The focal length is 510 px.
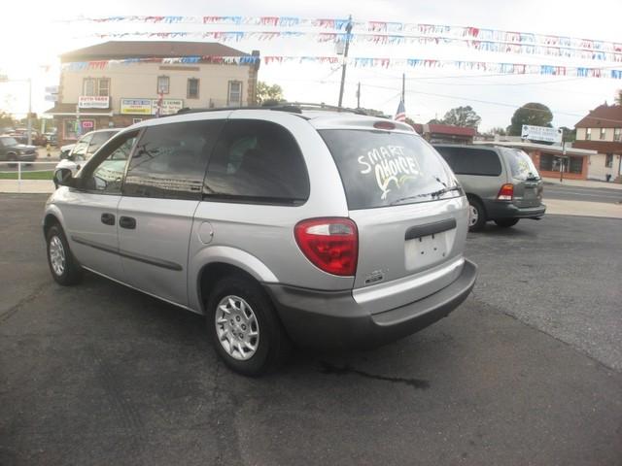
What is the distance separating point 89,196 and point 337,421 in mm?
2969

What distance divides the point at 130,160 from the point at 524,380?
10.8 feet

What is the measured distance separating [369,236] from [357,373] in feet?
3.48

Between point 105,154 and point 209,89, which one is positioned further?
point 209,89

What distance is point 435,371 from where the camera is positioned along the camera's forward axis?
342 centimetres

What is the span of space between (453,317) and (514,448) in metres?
1.94

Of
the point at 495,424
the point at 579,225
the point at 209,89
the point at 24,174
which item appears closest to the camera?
the point at 495,424

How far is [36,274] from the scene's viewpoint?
18.2 ft

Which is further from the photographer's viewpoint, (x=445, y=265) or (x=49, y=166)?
(x=49, y=166)

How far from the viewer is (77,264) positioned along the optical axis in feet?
16.0

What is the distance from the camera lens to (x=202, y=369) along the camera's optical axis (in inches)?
133

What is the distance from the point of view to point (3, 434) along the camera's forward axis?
260 centimetres

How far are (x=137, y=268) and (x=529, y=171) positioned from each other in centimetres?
777

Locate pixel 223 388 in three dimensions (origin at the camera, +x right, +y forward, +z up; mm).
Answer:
(-542, 3127, -960)

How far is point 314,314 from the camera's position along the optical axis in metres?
2.82

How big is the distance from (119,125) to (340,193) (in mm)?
38192

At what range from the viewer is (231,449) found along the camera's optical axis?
2.52m

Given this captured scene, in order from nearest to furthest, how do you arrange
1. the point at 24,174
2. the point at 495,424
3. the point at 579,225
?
the point at 495,424 → the point at 579,225 → the point at 24,174

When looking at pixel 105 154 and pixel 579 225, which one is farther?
pixel 579 225

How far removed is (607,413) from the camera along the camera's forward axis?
114 inches

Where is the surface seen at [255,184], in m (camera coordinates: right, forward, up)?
(-0.34, 3.12, 0.30)

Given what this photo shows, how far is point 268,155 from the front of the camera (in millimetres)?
3145

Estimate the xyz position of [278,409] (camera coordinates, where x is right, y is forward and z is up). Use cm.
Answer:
(-19, 291, -101)
